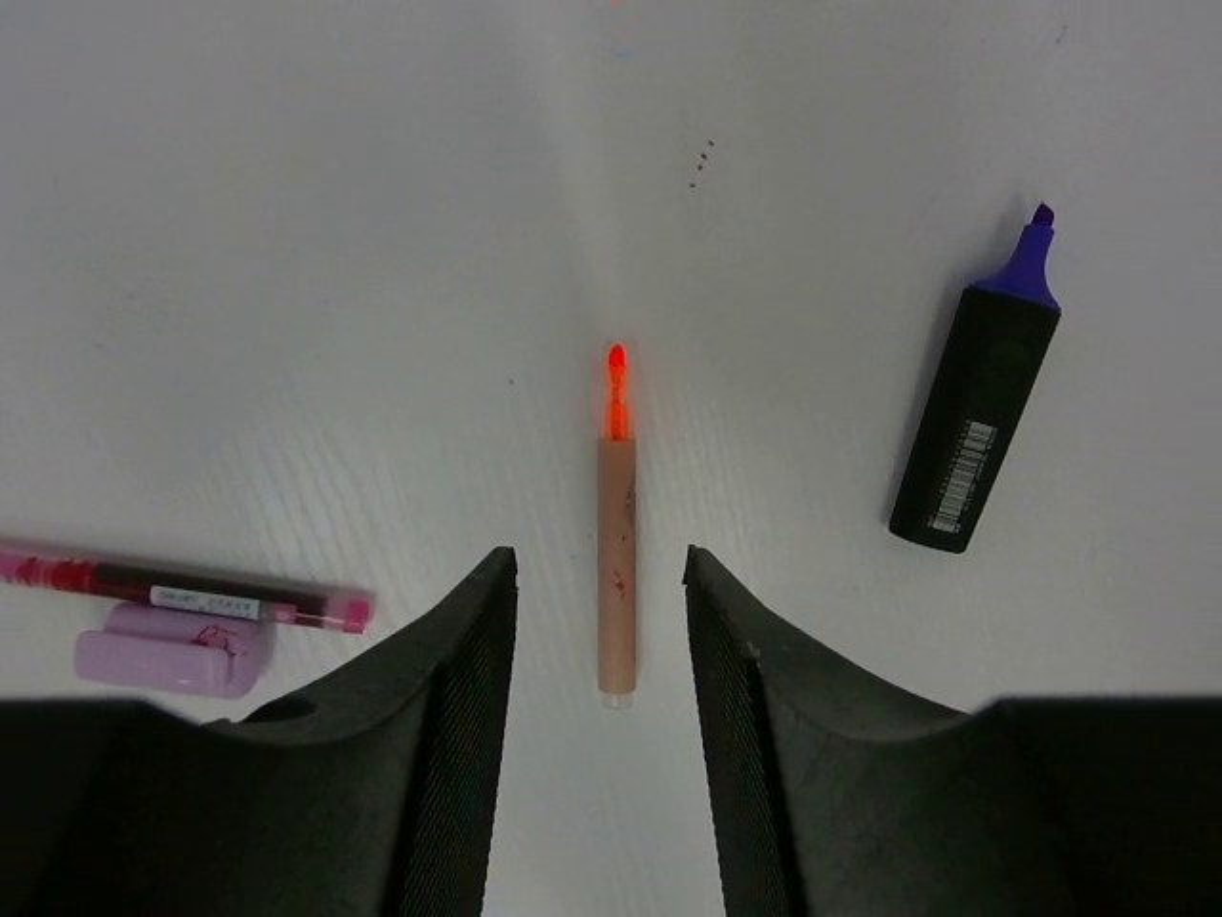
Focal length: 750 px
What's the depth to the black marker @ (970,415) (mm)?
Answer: 207 millimeters
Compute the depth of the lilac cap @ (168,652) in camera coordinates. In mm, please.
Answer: 202 millimeters
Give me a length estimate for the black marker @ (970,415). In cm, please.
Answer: 10 centimeters
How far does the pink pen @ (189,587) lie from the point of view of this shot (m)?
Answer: 0.21 meters
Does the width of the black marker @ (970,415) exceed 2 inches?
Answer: no
